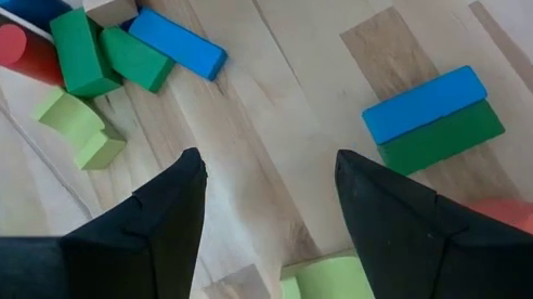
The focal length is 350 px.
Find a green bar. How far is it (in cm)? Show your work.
Location: (471, 126)
Endpoints: (434, 122), (448, 156)
Span in pixels = sqrt((448 - 434)**2 + (156 - 122)**2) = 37 px
Real span ~ 2.3 cm
Distance = focal length * real span / span in pixels = 350 * 2.3 / 37 = 21.8 cm
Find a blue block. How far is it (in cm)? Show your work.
Location: (447, 93)
Endpoints: (369, 129), (479, 80)
Span in pixels = sqrt((479 - 369)**2 + (129 - 80)**2) = 120 px
Real span ~ 7.8 cm
Distance = focal length * real span / span in pixels = 350 * 7.8 / 120 = 22.8 cm
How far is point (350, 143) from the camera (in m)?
0.248
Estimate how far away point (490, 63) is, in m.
0.244
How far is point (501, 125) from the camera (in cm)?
22.3
